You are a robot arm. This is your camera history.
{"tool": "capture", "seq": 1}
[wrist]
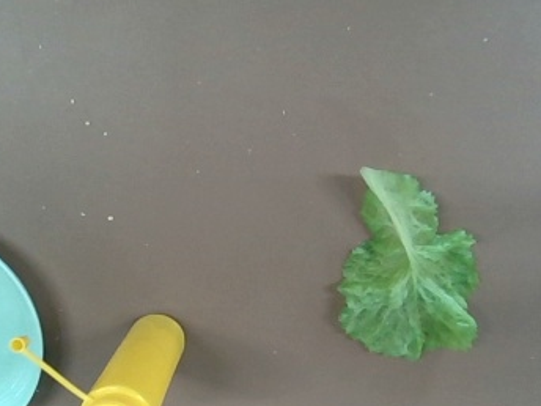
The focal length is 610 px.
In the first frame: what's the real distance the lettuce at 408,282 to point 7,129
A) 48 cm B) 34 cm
B

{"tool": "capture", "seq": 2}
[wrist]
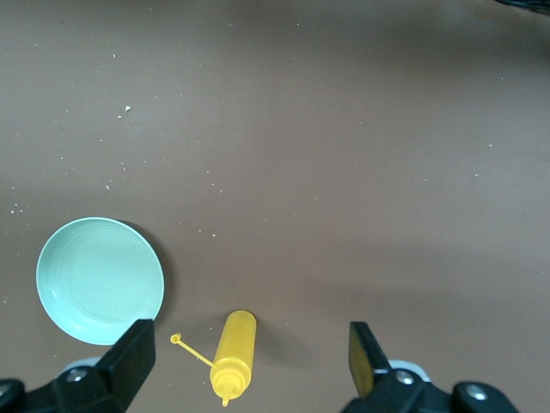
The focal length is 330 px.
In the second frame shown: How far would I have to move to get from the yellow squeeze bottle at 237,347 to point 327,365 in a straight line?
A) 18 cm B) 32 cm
A

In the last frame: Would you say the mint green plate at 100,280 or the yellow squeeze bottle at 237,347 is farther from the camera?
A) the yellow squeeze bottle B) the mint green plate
B

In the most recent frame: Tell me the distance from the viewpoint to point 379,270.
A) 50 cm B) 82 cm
A

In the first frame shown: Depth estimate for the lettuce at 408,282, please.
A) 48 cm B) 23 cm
A

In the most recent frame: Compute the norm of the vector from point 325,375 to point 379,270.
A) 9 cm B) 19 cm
B

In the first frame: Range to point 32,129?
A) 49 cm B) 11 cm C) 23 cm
A

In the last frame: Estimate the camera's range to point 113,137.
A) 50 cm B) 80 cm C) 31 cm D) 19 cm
A

